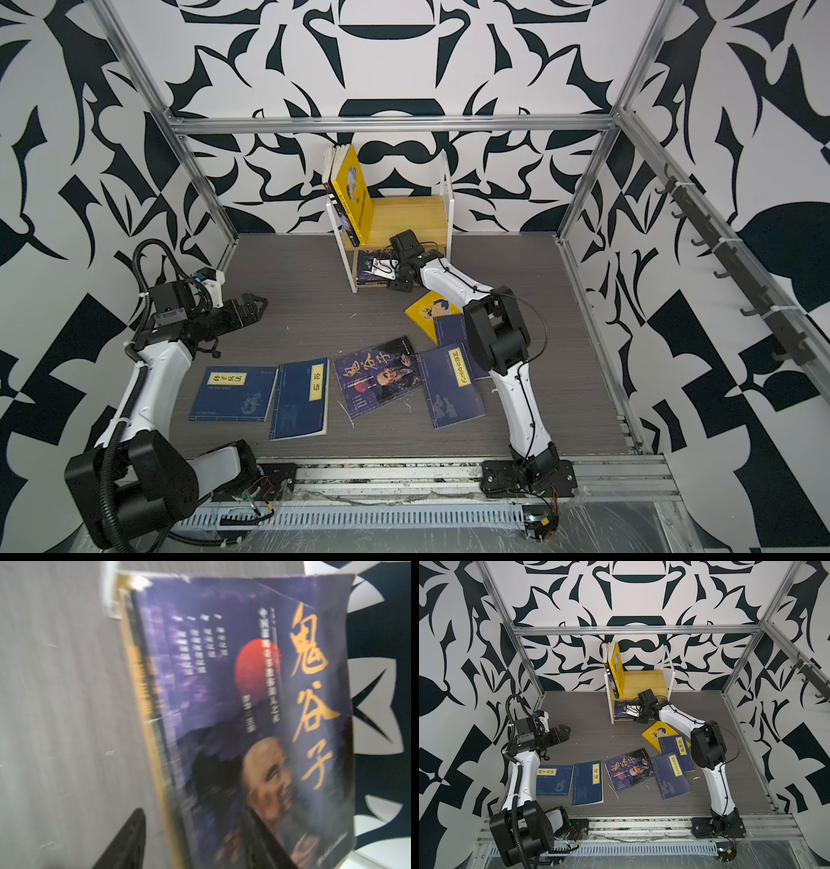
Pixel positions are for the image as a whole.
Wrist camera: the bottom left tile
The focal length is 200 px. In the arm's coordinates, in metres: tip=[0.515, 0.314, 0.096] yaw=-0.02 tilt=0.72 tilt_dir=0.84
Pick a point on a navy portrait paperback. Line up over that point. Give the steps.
Navy portrait paperback: at (246, 709)
Going straight down, the gripper lands at: (181, 806)
Gap right in the image ≈ 0.040 m
Gap up in the image ≈ 0.049 m
Image right, in the arm's axes = (cos(yaw), sin(yaw)) = (cos(-0.02), sin(-0.02)) = (1.000, -0.020)
Image up, in the arm's axes = (-sin(yaw), cos(yaw)) = (0.020, 1.000)
Move = gap right * image right + gap up * image up = 0.040 * (1.000, -0.020) + 0.049 * (0.020, 1.000) = (0.041, 0.048) m
Target = tip + move = (0.515, 0.314) + (0.041, 0.048) = (0.556, 0.362) m
Length of the move = sqrt(0.041^2 + 0.048^2) = 0.063 m
Lined up before the move (within 0.02 m)? 0.063 >= 0.02, so no
